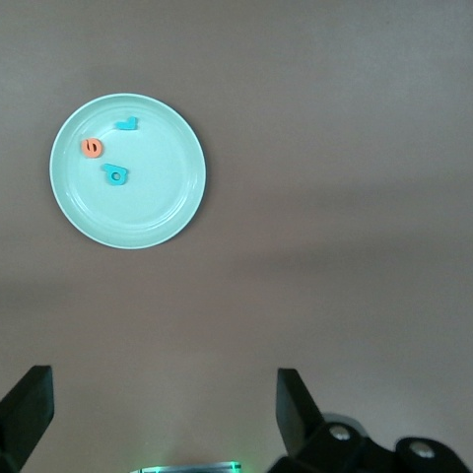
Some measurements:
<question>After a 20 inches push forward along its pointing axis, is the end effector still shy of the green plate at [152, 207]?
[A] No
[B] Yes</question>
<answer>A</answer>
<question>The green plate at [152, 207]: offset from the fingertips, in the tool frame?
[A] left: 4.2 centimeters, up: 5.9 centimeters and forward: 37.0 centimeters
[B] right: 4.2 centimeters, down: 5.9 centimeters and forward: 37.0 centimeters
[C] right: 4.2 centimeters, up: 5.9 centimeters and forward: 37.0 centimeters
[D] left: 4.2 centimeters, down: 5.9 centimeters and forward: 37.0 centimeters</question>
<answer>A</answer>
